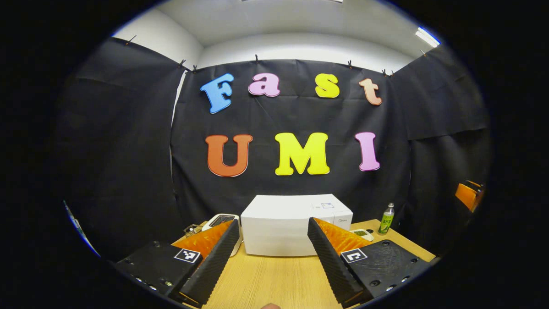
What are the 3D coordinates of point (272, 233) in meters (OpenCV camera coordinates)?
(-0.006, 0.305, 0.433)

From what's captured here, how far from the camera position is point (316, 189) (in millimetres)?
835

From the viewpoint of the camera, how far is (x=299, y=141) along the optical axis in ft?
2.858

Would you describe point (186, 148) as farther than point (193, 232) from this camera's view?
Yes

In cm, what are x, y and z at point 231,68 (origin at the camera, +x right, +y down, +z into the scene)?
(-32.8, -75.3, 90.8)

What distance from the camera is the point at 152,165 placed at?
64.1 cm

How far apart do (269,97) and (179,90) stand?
0.697 meters

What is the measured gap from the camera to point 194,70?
888 millimetres

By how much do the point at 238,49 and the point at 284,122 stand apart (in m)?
0.933

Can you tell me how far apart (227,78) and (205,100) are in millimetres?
244

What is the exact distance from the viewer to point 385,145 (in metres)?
0.809

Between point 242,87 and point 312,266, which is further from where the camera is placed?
point 242,87

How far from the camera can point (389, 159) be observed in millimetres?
787

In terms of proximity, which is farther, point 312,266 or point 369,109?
point 369,109

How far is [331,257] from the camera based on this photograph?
0.067m

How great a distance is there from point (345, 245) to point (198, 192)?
93.2cm

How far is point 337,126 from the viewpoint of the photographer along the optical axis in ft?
2.825

